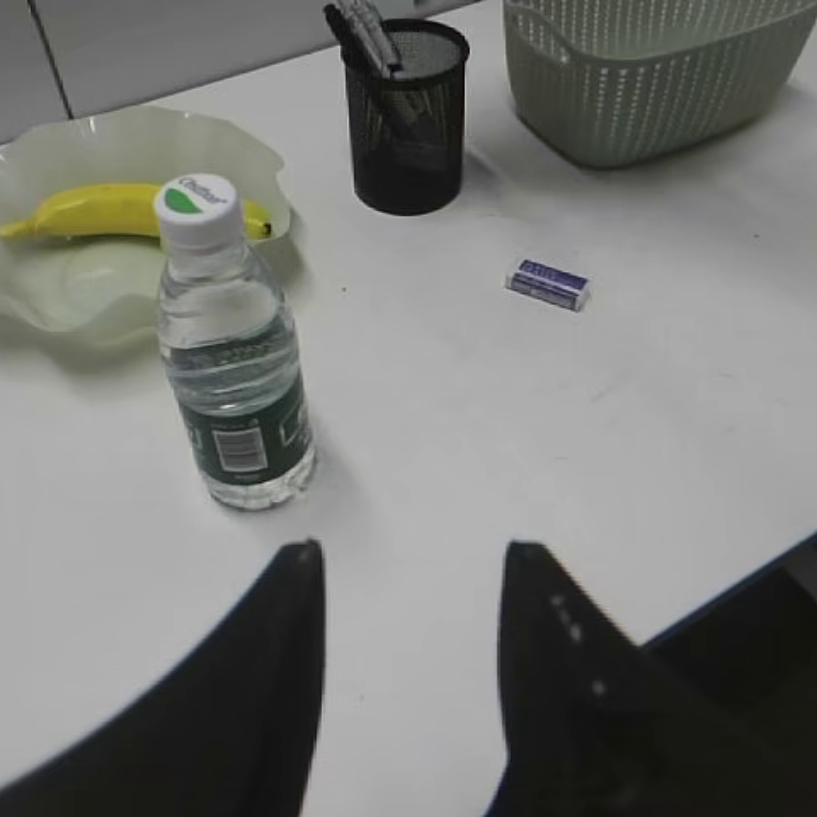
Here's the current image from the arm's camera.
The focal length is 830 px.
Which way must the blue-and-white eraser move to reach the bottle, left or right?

Left.

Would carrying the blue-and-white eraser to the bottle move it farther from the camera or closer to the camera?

Closer.

